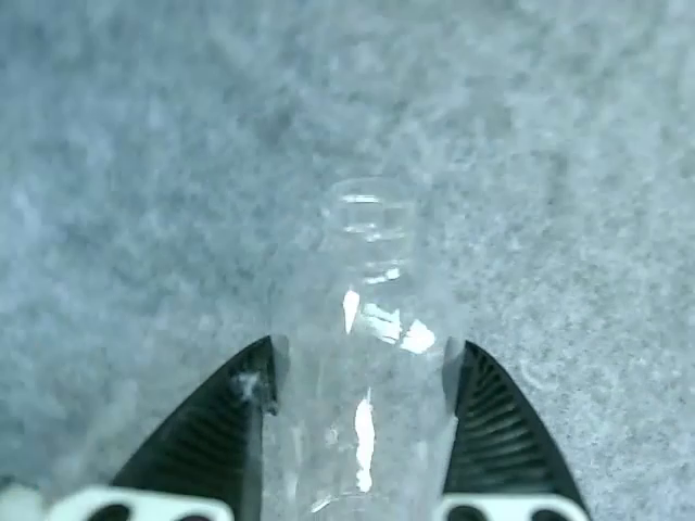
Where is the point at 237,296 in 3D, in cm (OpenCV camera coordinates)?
(-3.2, 0.9, 12.7)

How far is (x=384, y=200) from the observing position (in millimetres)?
126

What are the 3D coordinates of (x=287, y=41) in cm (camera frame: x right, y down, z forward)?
(-1.6, -4.9, 10.9)

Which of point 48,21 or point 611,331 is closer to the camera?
point 48,21

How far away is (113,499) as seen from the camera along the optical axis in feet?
0.225

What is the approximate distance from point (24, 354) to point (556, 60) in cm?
15.0

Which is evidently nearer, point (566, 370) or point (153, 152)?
point (153, 152)

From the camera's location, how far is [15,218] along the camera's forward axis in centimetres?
10.9

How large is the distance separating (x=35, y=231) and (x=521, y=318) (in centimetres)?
13.0

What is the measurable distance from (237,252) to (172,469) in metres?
0.057

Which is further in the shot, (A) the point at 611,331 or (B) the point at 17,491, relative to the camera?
(A) the point at 611,331

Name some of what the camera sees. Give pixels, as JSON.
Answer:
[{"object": "open bottle", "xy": [369, 315]}]

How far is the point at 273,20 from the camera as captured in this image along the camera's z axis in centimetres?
10.7

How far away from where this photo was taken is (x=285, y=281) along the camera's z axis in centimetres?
12.9

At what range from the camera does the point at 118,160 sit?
0.110m

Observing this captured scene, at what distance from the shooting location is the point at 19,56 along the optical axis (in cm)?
9.9

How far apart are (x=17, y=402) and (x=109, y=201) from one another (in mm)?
58

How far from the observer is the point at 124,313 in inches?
4.80
